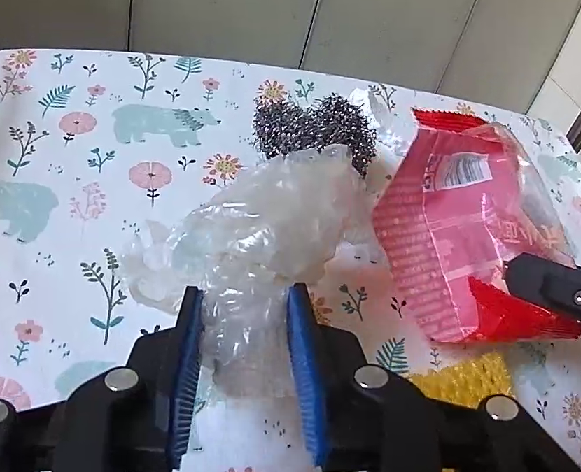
The spot at pixel (199,153) appears at a camera distance of 24 centimeters.
In the comparison between the spot at pixel (263,1) and the spot at pixel (189,352), the closer to the camera is the spot at pixel (189,352).
From the camera's viewpoint, the closer of the spot at pixel (201,222) and the spot at pixel (61,99) is the spot at pixel (201,222).
